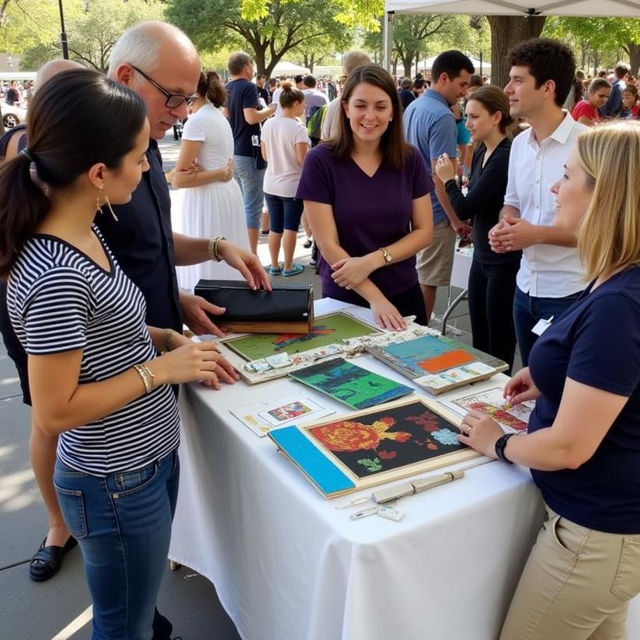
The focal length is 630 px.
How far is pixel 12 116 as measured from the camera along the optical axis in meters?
21.1

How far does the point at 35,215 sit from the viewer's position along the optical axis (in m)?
1.26

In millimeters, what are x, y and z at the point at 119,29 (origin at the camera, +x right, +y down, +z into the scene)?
(-12862, -18617, 40555)

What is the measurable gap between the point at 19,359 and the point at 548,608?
1860 mm

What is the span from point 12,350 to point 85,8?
160ft

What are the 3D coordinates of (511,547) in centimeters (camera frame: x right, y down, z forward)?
(44, 53, 147)

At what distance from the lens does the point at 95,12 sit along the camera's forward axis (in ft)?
132

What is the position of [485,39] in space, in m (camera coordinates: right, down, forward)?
(10.28, -17.48, 38.57)

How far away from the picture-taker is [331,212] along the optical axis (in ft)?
7.99

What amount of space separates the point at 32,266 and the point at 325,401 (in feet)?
2.72

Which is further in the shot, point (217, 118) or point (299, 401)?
point (217, 118)

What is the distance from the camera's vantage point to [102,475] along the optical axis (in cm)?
145

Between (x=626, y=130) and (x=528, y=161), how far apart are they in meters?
1.46

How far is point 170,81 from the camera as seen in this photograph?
5.89 ft

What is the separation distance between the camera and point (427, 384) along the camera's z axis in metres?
1.79

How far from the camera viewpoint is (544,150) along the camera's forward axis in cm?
260

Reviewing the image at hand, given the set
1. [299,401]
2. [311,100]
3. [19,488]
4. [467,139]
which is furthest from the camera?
[311,100]

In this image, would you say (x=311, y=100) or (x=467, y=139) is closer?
(x=467, y=139)

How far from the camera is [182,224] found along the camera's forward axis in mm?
4682

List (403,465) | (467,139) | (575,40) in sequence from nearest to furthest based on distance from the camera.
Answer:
(403,465), (467,139), (575,40)

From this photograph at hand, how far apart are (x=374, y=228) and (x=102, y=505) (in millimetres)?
1442

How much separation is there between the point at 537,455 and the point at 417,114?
3453 millimetres

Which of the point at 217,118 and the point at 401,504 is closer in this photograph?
the point at 401,504
